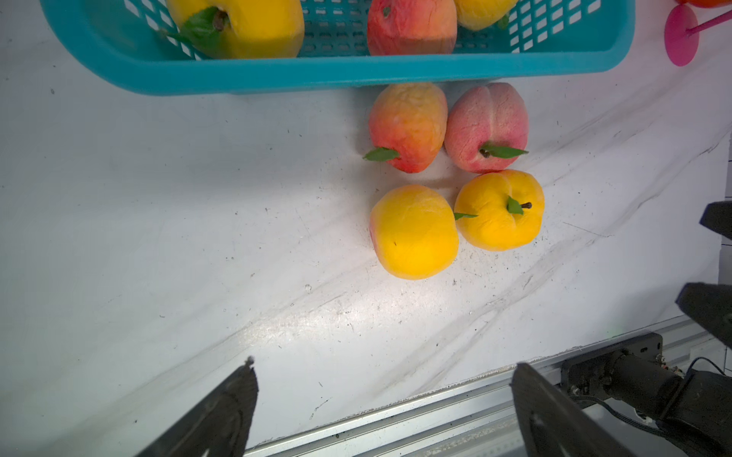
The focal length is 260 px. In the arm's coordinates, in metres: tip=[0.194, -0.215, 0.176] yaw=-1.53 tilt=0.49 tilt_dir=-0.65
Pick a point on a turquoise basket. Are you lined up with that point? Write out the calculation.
Turquoise basket: pixel (562, 37)
Going straight down, the gripper lands at: (322, 269)
Offset right in the image ≈ 0.207 m
Offset up in the image ≈ 0.196 m
Image right, in the arm's axes = (cos(yaw), sin(yaw)) = (cos(-1.53), sin(-1.53)) = (0.041, -0.999)
Image up, in the arm's axes = (-sin(yaw), cos(yaw)) = (0.999, 0.041)
Move = offset right × image right + offset up × image up = 0.207 × (0.041, -0.999) + 0.196 × (0.999, 0.041) = (0.204, -0.199) m
New position = tip + move = (0.194, -0.215) + (0.204, -0.199) = (0.398, -0.414) m
Length of the move = √(0.204² + (-0.199)²) = 0.285 m
Lined up (within 0.02 m)? 0.285 ≥ 0.02, so no
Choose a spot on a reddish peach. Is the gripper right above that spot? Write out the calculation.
Reddish peach: pixel (489, 116)
Going straight down, the gripper lands at: (322, 269)
Offset right in the image ≈ 0.129 m
Offset up in the image ≈ 0.124 m
Image right, in the arm's axes = (cos(yaw), sin(yaw)) = (cos(-1.53), sin(-1.53)) = (0.041, -0.999)
Image up, in the arm's axes = (-sin(yaw), cos(yaw)) = (0.999, 0.041)
Move = offset right × image right + offset up × image up = 0.129 × (0.041, -0.999) + 0.124 × (0.999, 0.041) = (0.129, -0.124) m
New position = tip + move = (0.194, -0.215) + (0.129, -0.124) = (0.323, -0.339) m
Length of the move = √(0.129² + (-0.124)²) = 0.179 m
Lined up (within 0.02 m)? 0.179 ≥ 0.02, so no
